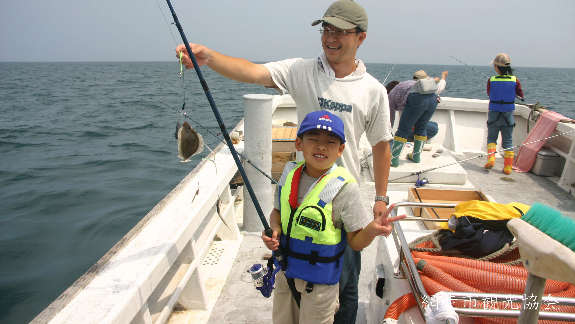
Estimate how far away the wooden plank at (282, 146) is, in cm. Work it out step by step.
Endpoints: (271, 146), (295, 146)
Actual size ≈ 33.9 cm
Size in the image = 295 − 271 = 24 px
Focal length ≈ 340 px
Depth = focal length × actual size ÷ size in the image = 340 × 33.9 ÷ 24 = 480.2 cm
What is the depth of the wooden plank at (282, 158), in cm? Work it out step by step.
Endpoints: (271, 157), (292, 157)
Actual size ≈ 30.6 cm
Size in the image = 292 − 271 = 21 px
Depth = focal length × actual size ÷ size in the image = 340 × 30.6 ÷ 21 = 495.4 cm
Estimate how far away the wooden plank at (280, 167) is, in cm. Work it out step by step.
Endpoints: (272, 162), (290, 161)
Actual size ≈ 26.2 cm
Size in the image = √((290 − 272)² + (162 − 161)²) = 18 px
Depth = focal length × actual size ÷ size in the image = 340 × 26.2 ÷ 18 = 494.9 cm
